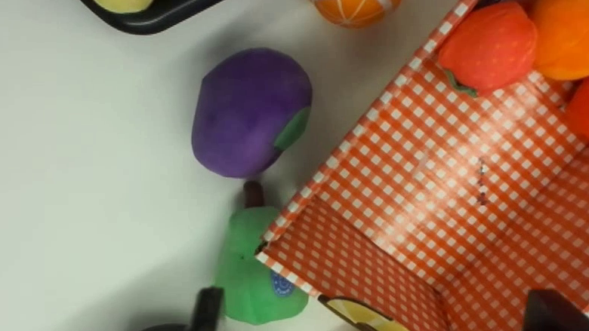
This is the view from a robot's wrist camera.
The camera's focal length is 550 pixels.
1. Is the box seen at [464, 207] found to the left or right of the orange toy fruit seen at [582, 15] in this wrist-cam image?
Left
2. With the gripper fingers opening to 40 millimeters, is the purple toy seen at [257, 89] narrow enough to fit between them?
No
3. Compared to the purple toy seen at [257, 89], which way vertically is the box seen at [464, 207] in the image, down or up?
Down
4. one word, left or right: which side of the box seen at [464, 207] is the purple toy seen at [257, 89] on in the picture?
Left
5. The direction from the orange toy fruit seen at [582, 15] to the box seen at [464, 207] in the image: down or up?
Down
